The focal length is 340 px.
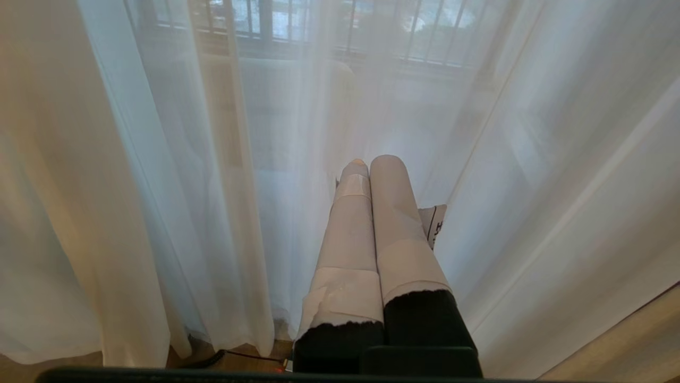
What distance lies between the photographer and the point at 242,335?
3.350 ft

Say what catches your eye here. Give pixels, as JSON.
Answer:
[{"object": "small white tag", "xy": [436, 226]}]

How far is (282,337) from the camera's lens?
3.549 feet

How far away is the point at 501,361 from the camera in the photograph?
885 millimetres

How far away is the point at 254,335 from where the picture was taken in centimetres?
101.1

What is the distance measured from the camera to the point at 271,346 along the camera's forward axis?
1.03m
